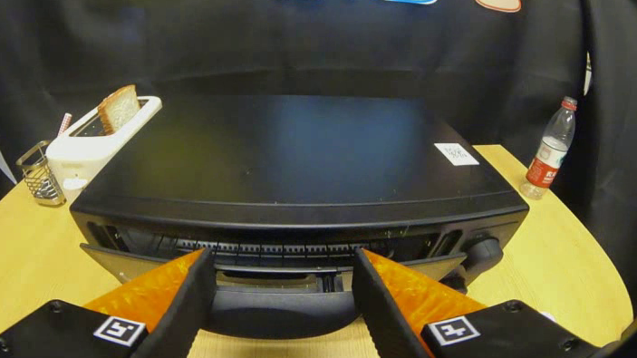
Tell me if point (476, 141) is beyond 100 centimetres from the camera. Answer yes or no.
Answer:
No
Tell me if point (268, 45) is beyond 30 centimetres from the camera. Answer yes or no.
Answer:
Yes
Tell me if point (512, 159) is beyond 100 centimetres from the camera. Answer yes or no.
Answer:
No
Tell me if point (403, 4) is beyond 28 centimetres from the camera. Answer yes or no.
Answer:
Yes
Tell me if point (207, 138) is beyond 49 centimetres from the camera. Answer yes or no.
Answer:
No
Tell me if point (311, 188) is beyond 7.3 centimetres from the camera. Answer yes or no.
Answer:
Yes
